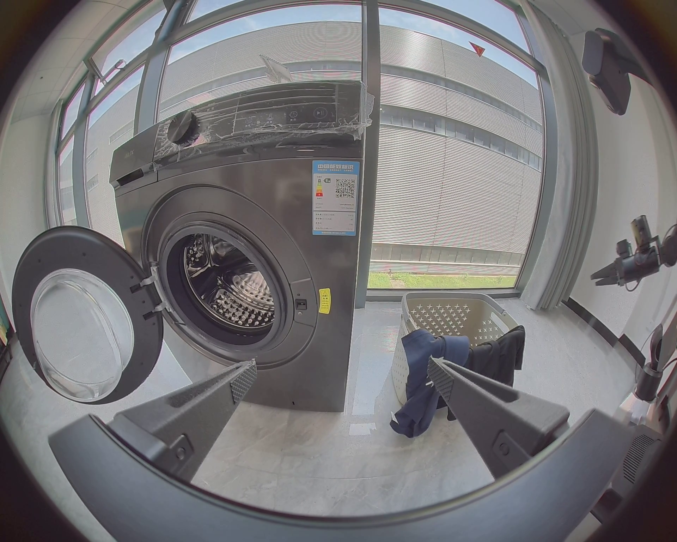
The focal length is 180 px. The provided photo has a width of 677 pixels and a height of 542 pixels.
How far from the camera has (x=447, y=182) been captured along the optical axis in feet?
3.044

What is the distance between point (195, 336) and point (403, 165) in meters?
1.181

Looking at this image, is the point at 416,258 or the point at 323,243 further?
the point at 416,258

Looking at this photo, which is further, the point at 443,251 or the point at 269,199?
the point at 443,251

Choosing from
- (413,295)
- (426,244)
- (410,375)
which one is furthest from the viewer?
(426,244)

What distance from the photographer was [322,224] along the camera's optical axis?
0.884ft

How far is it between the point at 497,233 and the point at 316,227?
1439 millimetres

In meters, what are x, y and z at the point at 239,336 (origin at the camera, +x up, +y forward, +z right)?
(-0.181, 0.450, -0.272)

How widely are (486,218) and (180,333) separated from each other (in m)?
1.673

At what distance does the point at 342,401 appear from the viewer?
480 mm

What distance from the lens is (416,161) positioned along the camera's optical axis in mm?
886

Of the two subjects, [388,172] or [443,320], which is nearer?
[443,320]

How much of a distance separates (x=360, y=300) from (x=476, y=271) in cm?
94.2

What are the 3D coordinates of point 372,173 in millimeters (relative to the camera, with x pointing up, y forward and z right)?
(460, 794, 160)

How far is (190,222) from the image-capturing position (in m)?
0.279

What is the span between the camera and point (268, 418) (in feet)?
1.612

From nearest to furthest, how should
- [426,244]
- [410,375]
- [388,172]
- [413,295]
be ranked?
[410,375], [413,295], [388,172], [426,244]

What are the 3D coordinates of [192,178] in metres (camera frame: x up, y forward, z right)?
(0.155, 0.237, -0.247)

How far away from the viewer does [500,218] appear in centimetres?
100.4

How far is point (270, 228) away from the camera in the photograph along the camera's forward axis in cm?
28.0

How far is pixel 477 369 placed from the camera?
1.245ft

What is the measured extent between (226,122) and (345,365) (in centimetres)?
52.1

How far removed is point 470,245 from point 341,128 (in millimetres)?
1275
